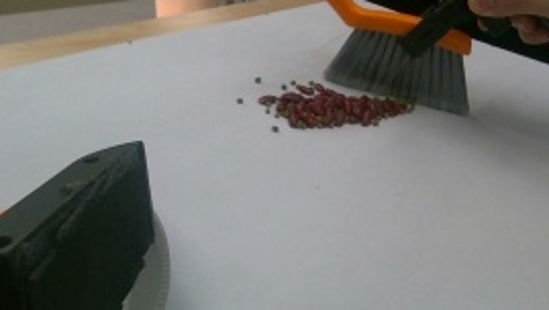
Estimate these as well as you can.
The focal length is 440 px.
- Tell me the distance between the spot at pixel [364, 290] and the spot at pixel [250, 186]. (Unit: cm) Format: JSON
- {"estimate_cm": 10.4}
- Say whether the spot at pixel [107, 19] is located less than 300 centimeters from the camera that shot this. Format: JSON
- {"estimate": true}
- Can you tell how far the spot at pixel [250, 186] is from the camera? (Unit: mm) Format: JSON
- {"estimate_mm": 297}
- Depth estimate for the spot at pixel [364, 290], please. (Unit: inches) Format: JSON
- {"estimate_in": 9.1}
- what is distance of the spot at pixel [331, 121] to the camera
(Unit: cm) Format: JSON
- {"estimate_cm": 37.1}
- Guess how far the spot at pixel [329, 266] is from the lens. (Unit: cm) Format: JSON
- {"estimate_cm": 24.4}
